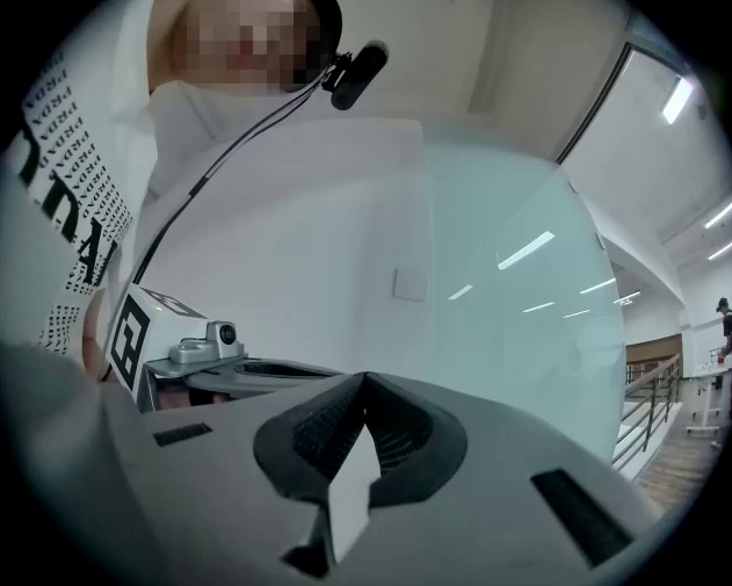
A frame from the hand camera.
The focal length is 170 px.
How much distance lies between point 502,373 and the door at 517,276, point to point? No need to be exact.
28cm.

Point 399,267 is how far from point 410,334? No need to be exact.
18cm.

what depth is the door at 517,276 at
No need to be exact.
43cm.

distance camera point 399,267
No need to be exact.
48cm.

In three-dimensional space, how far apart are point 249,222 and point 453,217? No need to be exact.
72cm.

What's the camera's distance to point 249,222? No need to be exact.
57cm.

